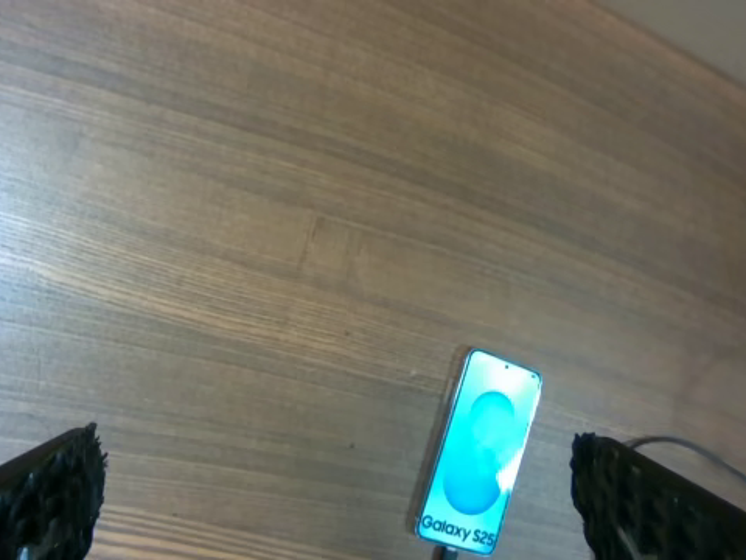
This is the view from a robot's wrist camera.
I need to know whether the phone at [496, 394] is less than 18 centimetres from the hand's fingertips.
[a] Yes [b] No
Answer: b
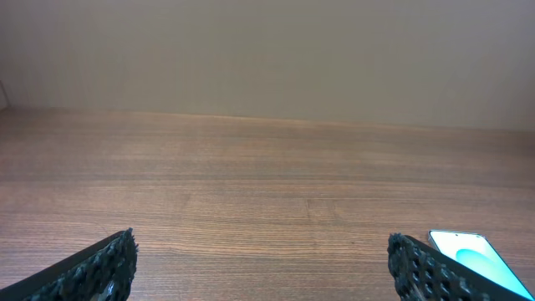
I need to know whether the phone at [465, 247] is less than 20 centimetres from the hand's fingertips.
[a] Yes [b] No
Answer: b
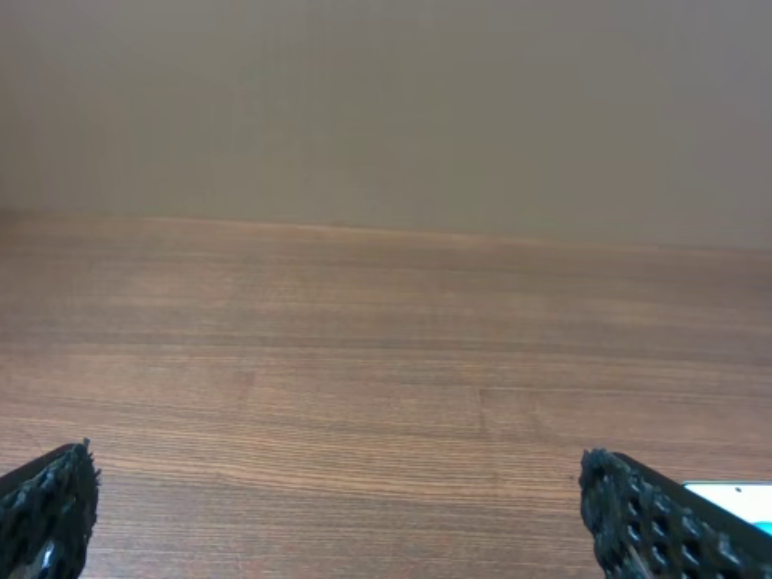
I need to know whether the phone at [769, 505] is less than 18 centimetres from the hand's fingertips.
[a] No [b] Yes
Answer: a
